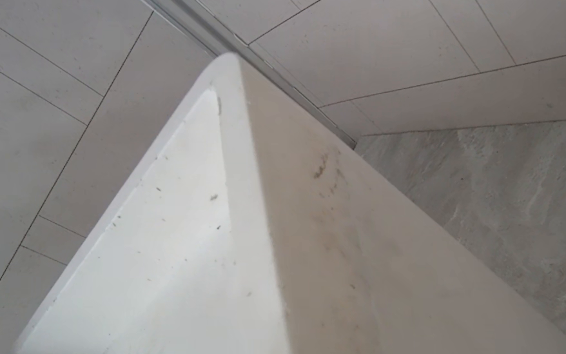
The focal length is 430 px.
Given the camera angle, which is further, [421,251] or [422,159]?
[422,159]

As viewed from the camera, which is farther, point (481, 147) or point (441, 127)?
point (441, 127)

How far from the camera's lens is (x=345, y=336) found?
93mm

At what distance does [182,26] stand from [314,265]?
0.53 m

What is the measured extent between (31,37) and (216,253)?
44.4 cm

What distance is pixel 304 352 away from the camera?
8.2 cm

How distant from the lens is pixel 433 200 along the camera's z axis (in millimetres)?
459

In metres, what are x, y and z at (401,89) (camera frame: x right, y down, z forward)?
(0.129, -0.084, 0.464)

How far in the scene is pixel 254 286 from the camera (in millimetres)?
96

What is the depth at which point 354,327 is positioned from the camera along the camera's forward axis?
9.7cm

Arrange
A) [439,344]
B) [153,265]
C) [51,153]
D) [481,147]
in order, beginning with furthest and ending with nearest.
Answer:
1. [51,153]
2. [481,147]
3. [153,265]
4. [439,344]

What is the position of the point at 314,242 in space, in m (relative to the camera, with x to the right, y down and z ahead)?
(0.009, 0.016, 0.110)

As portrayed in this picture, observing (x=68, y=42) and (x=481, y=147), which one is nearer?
(x=481, y=147)

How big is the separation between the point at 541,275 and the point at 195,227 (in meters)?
0.27

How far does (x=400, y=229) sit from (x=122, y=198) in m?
0.14

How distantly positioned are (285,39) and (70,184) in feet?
0.97

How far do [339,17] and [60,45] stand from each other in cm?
32.3

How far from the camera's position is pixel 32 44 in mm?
549

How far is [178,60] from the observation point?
60.2 centimetres

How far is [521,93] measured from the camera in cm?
36.5

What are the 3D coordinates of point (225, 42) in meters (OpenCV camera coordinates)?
(-0.065, -0.149, 0.591)

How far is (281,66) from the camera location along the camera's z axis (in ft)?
1.88

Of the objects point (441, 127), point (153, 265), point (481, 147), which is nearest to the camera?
point (153, 265)
